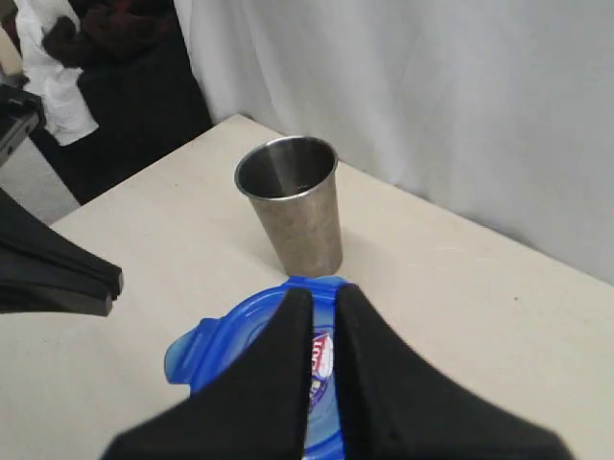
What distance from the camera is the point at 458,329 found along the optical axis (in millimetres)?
399

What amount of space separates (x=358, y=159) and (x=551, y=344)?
28.9 centimetres

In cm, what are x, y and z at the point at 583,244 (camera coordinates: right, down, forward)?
(23.6, 2.8, 40.6)

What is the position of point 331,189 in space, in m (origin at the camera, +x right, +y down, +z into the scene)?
(0.022, -0.019, 0.400)

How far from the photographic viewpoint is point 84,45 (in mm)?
671

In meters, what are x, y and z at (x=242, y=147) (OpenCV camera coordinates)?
(-0.091, -0.092, 0.671)

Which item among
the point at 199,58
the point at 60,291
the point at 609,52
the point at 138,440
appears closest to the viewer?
the point at 138,440

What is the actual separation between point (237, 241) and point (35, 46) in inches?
18.45

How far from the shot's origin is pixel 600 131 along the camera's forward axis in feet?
1.112

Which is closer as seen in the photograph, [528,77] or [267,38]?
[528,77]

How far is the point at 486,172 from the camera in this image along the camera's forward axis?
1.433ft

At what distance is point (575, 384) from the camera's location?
0.347m

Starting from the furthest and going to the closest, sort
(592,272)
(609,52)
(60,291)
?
(592,272) > (609,52) > (60,291)

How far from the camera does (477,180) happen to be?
0.452 meters

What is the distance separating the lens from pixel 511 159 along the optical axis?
409mm

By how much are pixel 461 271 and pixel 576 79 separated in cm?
18.9

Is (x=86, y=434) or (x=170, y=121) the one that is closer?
(x=86, y=434)

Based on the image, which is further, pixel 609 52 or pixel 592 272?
pixel 592 272

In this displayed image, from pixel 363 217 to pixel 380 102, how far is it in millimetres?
124

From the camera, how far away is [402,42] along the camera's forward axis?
1.378 feet

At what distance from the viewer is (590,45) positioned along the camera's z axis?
31.1 cm

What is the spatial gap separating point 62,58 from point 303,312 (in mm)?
735

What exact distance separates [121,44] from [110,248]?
0.957ft
